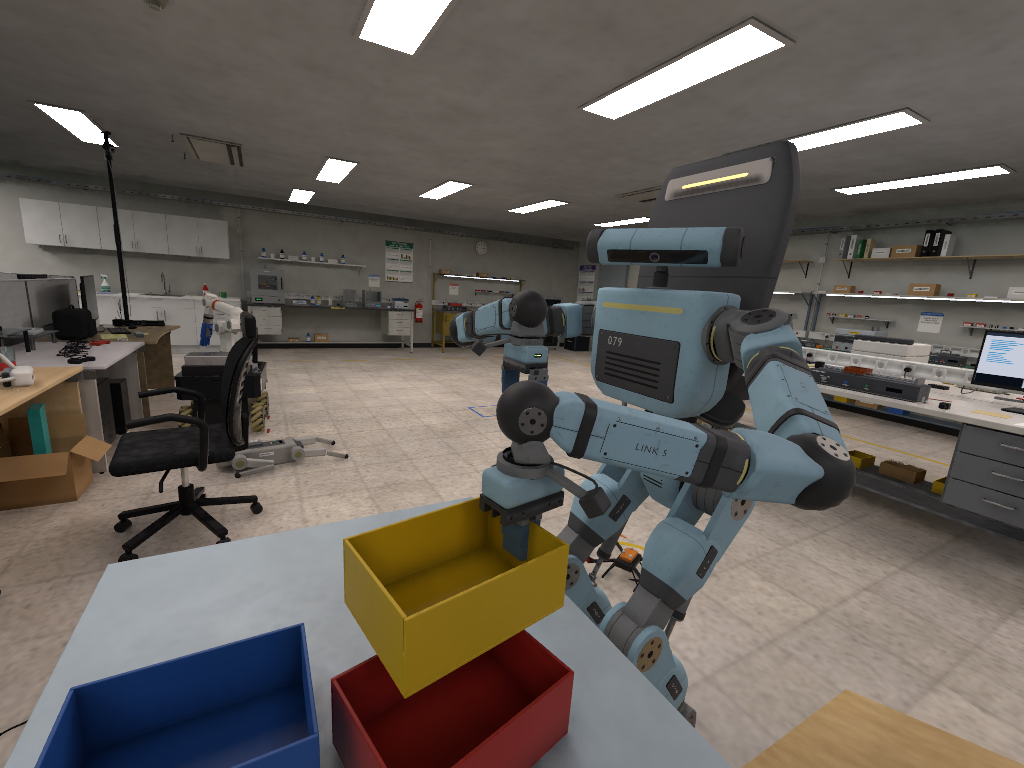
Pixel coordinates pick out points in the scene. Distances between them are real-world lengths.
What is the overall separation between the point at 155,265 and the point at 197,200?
125.7 centimetres

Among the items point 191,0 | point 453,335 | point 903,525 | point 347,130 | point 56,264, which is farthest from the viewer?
point 56,264

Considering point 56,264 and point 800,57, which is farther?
point 56,264

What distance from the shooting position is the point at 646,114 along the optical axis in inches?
124.39

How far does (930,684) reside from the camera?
166.3 cm

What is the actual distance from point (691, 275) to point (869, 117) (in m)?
2.976

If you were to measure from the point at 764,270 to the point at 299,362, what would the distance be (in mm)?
7249

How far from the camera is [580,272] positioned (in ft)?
36.370

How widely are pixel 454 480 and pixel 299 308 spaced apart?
663.6cm

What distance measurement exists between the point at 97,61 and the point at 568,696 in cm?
438.9

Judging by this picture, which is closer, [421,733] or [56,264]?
[421,733]

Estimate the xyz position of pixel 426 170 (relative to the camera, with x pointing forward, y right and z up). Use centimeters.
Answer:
(510.3, -98.1, 245.0)

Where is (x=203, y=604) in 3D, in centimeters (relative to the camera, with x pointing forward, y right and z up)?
(64.2, -44.5, -31.8)

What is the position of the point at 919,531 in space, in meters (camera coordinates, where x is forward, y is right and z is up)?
(2.841, 2.603, -0.942)

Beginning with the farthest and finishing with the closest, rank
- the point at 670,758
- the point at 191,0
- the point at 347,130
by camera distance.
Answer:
the point at 347,130 > the point at 191,0 > the point at 670,758

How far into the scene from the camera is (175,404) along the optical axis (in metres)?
4.488

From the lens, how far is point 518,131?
3.662m

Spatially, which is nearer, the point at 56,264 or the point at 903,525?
the point at 903,525

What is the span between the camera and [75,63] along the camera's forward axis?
2.936 meters

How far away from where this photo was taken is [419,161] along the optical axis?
4748 millimetres

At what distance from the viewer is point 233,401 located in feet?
6.960

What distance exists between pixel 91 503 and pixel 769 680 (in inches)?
137.44

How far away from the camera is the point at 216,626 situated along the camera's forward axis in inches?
23.76
